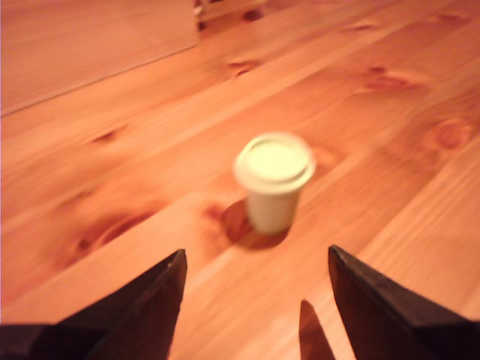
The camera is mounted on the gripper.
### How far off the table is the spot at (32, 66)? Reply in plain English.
Measured up from the table, the spot at (32, 66) is at 3.0 cm.

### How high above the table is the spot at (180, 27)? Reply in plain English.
Relative to the table, the height of the spot at (180, 27) is 2.3 cm.

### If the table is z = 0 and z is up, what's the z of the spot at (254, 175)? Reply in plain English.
The spot at (254, 175) is 4.1 cm above the table.

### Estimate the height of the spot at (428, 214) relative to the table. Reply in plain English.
The spot at (428, 214) is 0.0 cm above the table.

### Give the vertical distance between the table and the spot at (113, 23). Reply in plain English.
Measured up from the table, the spot at (113, 23) is at 4.3 cm.

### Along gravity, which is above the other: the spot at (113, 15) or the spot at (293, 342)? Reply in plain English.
Of the spot at (113, 15) and the spot at (293, 342), the spot at (113, 15) is higher.

